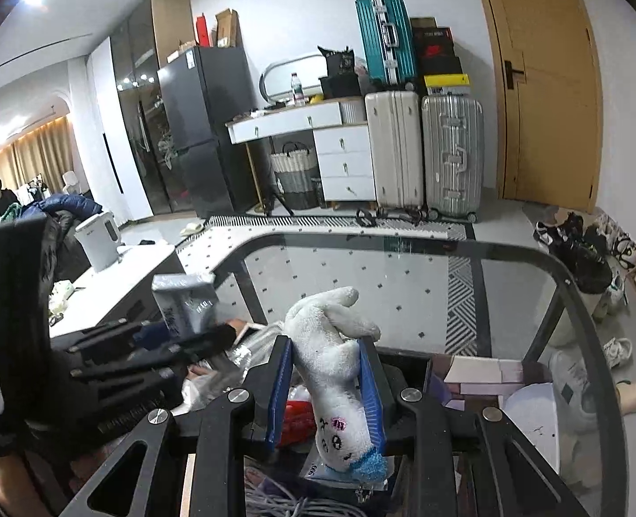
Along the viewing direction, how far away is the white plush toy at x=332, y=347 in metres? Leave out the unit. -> 0.11
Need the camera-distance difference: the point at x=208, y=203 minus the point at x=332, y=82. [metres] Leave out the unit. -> 0.76
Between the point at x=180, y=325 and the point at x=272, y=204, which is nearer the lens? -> point at x=180, y=325
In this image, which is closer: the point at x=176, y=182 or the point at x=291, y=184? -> point at x=291, y=184
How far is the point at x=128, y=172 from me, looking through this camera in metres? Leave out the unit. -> 2.40
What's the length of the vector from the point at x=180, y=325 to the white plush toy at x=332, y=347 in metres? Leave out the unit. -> 0.11
